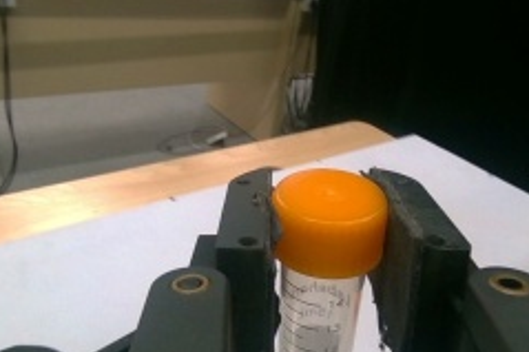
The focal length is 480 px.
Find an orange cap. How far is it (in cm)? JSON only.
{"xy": [330, 222], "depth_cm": 7.8}
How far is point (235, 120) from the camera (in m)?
2.269
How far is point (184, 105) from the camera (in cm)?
240.3
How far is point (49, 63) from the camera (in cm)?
144.6
